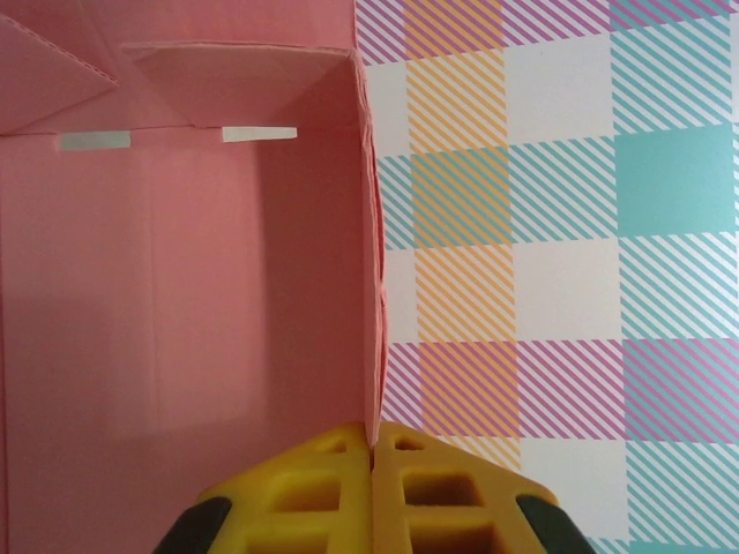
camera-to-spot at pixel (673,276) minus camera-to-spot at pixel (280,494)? 297 mm
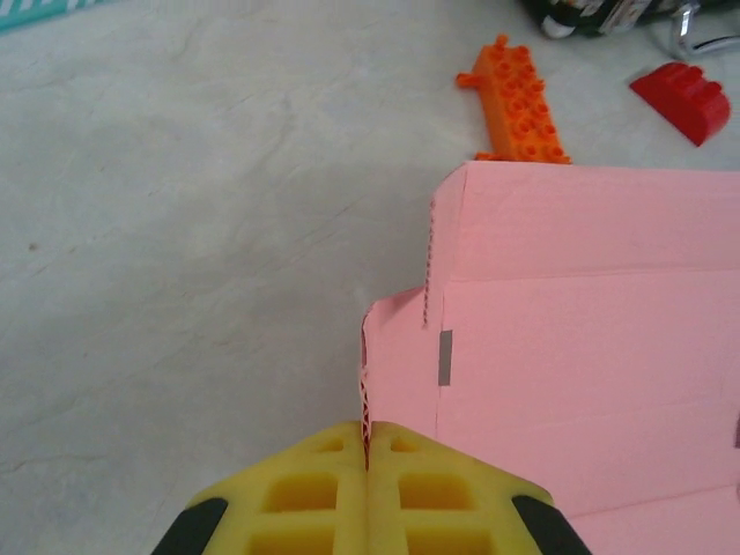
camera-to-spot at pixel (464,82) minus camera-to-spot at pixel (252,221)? 61 mm
